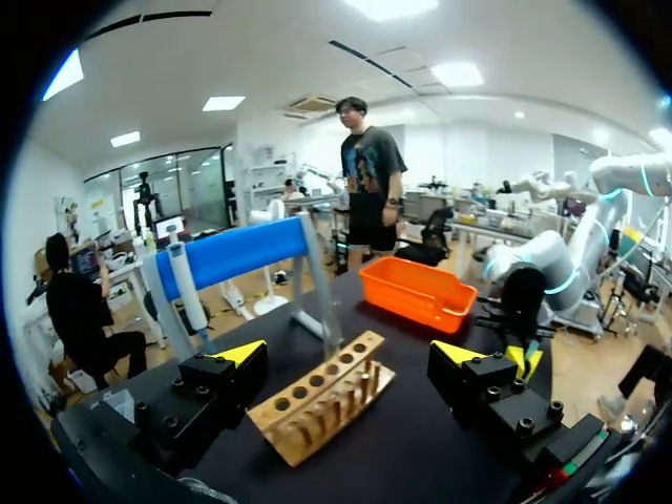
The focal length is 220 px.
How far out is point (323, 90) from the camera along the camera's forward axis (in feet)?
9.295

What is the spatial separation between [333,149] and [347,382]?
20.541 feet

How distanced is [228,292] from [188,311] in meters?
2.060

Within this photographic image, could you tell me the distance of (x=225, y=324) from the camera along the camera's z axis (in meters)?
1.694

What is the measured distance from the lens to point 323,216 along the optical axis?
436.3 centimetres

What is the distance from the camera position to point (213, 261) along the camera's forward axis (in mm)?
289

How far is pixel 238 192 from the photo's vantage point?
4263 millimetres

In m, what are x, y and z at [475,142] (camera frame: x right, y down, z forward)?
(2.799, -2.634, 3.763)

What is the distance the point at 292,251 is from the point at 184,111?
4048mm

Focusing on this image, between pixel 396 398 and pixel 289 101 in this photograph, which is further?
pixel 289 101

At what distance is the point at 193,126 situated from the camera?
312.5 cm

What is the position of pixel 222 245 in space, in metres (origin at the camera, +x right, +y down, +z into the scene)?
(-0.188, -0.026, 0.298)

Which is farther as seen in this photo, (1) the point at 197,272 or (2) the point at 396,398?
(2) the point at 396,398

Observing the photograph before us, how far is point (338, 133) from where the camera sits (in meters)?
5.605

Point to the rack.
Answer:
(316,403)

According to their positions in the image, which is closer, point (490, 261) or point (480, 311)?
point (490, 261)

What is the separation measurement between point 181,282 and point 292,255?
19.7 centimetres

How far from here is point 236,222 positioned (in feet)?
17.345
